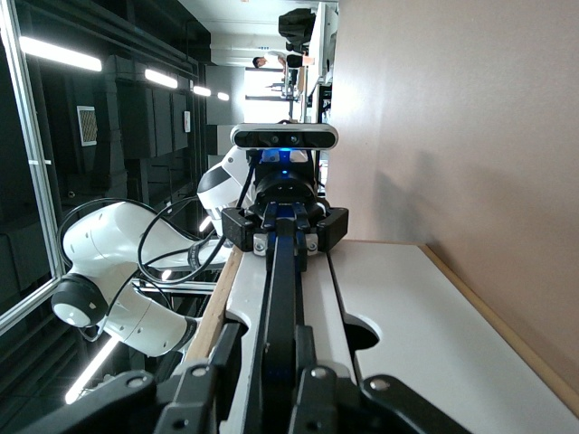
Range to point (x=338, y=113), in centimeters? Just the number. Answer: 108.7
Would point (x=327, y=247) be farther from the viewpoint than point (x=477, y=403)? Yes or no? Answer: yes
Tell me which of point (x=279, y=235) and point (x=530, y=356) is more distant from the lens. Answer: point (x=279, y=235)
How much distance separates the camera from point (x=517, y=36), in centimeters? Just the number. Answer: 23.4
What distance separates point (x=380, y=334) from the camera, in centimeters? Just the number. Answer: 21.2
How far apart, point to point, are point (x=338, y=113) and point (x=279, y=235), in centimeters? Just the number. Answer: 90.3
